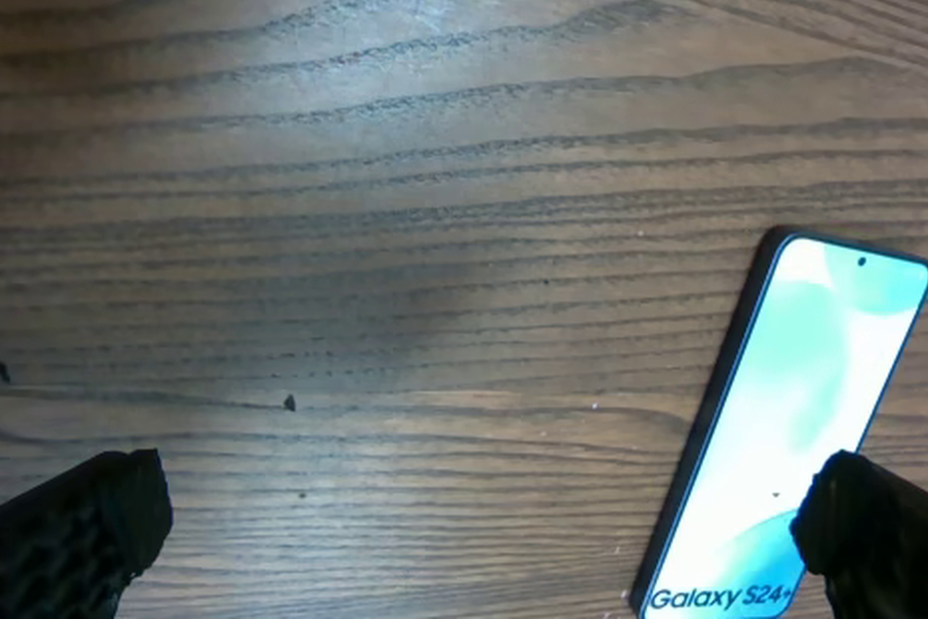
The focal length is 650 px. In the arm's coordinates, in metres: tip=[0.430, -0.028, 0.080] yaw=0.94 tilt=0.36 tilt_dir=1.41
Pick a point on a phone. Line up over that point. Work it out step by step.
Phone: at (837, 290)
Going straight down, the gripper lands at: (353, 296)
Offset right in the image ~ 0.161 m
Offset up in the image ~ -0.012 m
Image right, in the arm's axes = (cos(yaw), sin(yaw)) = (cos(0.94), sin(0.94)) = (0.590, 0.808)
Image up, in the arm's axes = (-sin(yaw), cos(yaw)) = (-0.808, 0.590)
Move = offset right * image right + offset up * image up = 0.161 * (0.590, 0.808) + (-0.012) * (-0.808, 0.590) = (0.105, 0.123) m
New position = tip + move = (0.430, -0.028) + (0.105, 0.123) = (0.535, 0.095) m
Distance to move = sqrt(0.105**2 + 0.123**2) = 0.162 m
Lined up before the move (within 0.02 m)? 0.162 >= 0.02, so no
